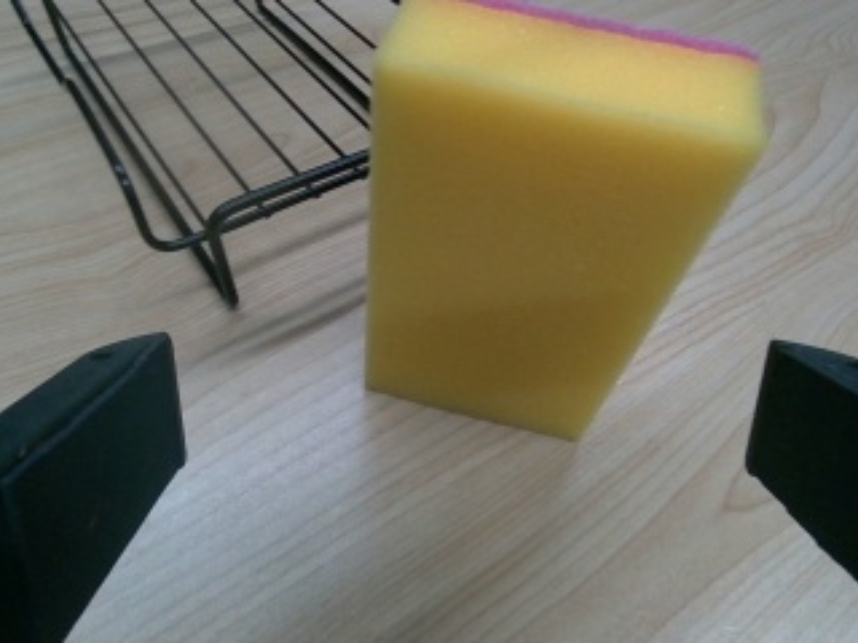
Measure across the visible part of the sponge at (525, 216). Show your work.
Actual span: about 6.7 cm
Edges: (370, 186), (699, 251)
Span in pixels = sqrt((699 - 370)^2 + (251 - 186)^2) = 335 px
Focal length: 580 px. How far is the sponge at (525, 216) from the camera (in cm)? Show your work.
Distance from the camera = focal length * actual span / span in pixels = 580 * 6.7 / 335 = 11.6 cm
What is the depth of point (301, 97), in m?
0.280
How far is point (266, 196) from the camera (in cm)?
17.1
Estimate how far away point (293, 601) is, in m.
0.148
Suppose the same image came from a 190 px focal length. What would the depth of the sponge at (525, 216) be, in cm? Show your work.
Distance from the camera = focal length * actual span / span in pixels = 190 * 6.7 / 335 = 3.8 cm
